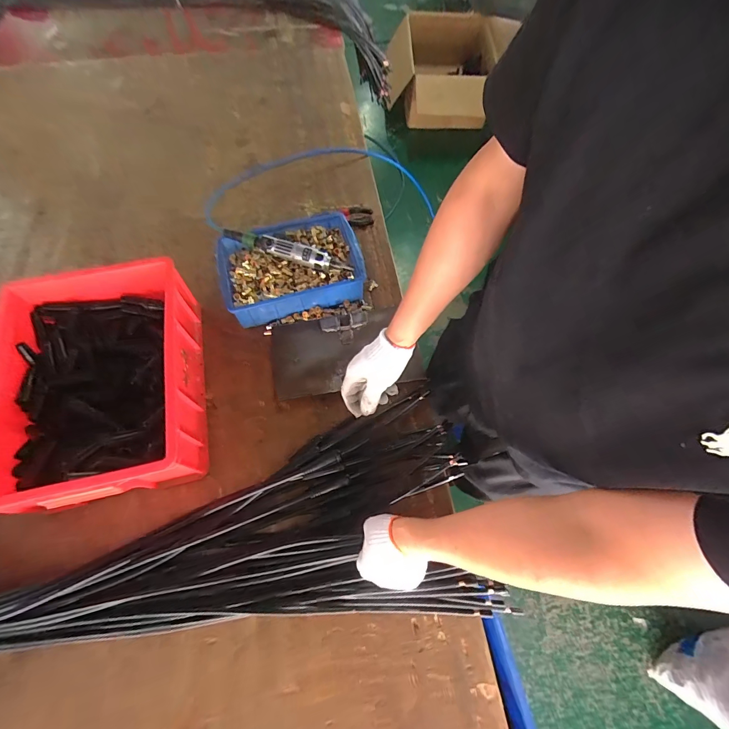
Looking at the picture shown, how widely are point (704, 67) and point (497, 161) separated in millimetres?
218

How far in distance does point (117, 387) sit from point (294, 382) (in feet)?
1.060

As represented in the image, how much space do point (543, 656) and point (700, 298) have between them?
1.428 m

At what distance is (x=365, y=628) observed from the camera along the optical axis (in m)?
0.557

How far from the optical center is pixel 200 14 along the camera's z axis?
1432 mm

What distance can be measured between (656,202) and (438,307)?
31.6cm

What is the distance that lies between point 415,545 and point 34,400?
0.661m

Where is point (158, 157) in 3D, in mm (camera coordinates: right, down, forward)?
(-690, -692, 1205)

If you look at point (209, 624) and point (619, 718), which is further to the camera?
point (619, 718)

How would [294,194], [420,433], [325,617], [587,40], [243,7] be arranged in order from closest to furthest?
[587,40], [325,617], [420,433], [294,194], [243,7]

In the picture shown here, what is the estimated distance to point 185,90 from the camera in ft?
3.893

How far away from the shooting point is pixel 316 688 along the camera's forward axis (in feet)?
1.736

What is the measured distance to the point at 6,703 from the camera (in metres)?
0.512

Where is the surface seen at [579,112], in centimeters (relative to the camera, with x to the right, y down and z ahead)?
(14.1, -16.5, 23.6)

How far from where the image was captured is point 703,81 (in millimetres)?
178

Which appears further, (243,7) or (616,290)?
(243,7)

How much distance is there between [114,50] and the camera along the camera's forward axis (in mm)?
1424

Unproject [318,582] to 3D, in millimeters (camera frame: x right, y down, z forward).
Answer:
(-73, 341, 563)

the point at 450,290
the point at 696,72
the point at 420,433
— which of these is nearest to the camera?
the point at 696,72

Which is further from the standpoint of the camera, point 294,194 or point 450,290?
point 294,194

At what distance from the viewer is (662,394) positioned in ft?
0.755

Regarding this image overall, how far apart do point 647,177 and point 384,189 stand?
5.680ft

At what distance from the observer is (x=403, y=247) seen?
6.038 feet
